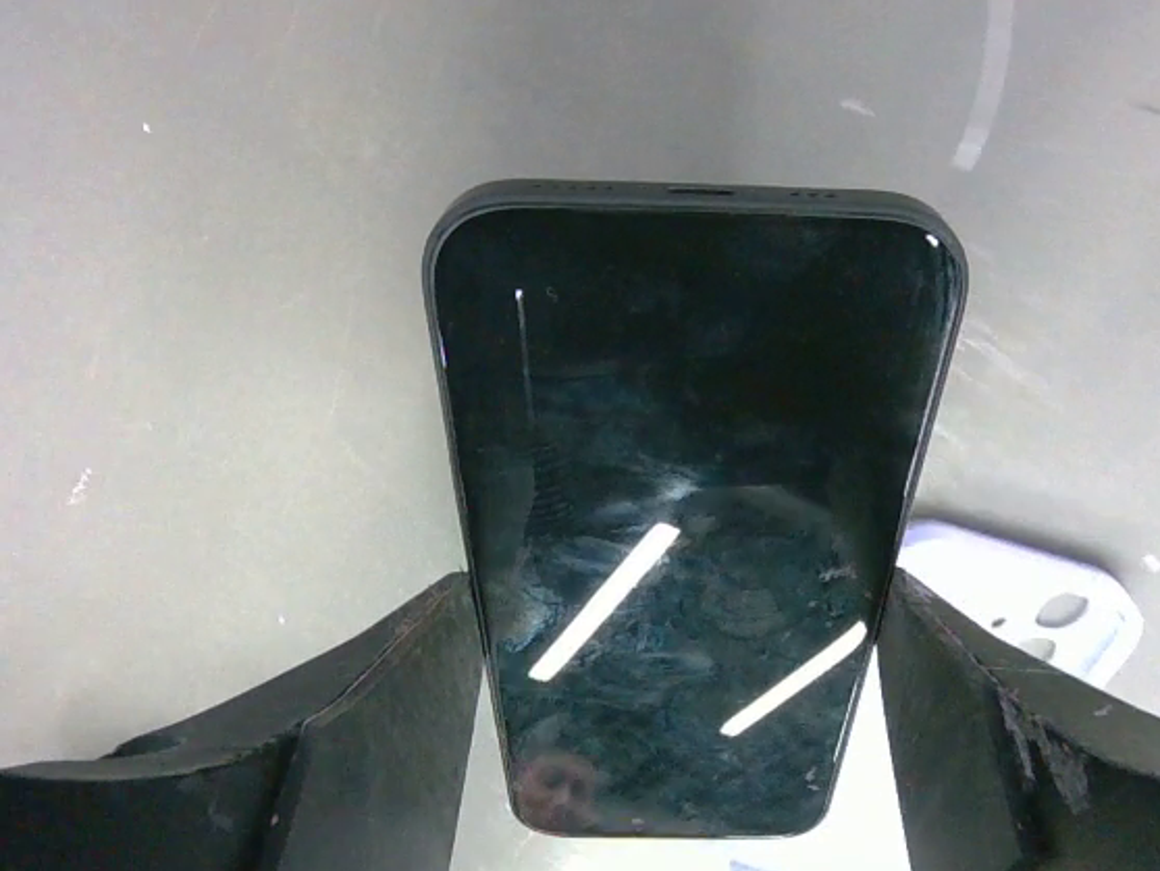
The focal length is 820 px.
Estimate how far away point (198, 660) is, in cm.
23.5
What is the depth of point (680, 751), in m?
0.16
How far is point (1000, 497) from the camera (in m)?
0.21
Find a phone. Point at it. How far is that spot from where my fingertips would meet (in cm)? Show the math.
Where the fingertips would meet: pixel (680, 594), depth ≈ 14.9 cm
Phone: pixel (691, 375), depth ≈ 11.3 cm
Forward = object depth - fingertip depth = 11.3 - 14.9 = -3.6 cm
Right of the fingertips ≈ 0.1 cm
Down from the fingertips ≈ -3.5 cm
Distance = √(forward² + right² + down²) = √((-3.6)² + 0.1² + (-3.5)²) = 5.0 cm
